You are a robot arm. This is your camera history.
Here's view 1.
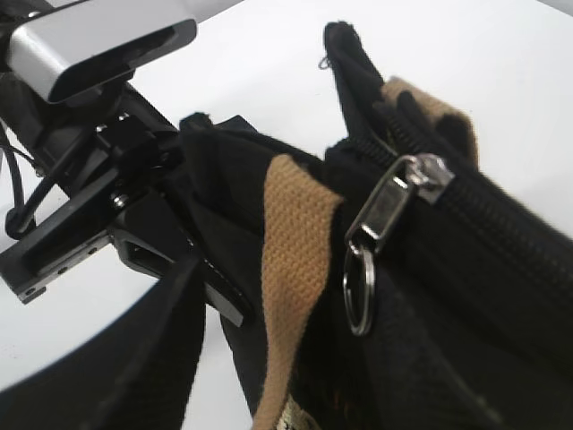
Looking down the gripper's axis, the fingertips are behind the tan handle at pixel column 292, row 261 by 0.013 m.
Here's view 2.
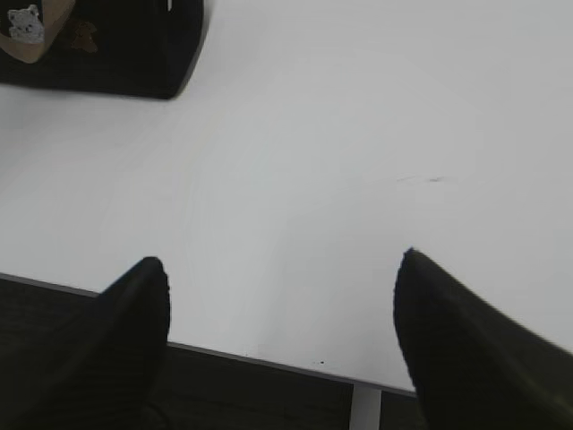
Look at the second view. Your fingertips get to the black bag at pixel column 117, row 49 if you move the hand 0.149 m left, 0.029 m up and 0.340 m forward.
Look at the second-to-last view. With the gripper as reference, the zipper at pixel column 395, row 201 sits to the right.
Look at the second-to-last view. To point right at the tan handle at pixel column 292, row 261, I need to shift 0.003 m right and 0.001 m up.
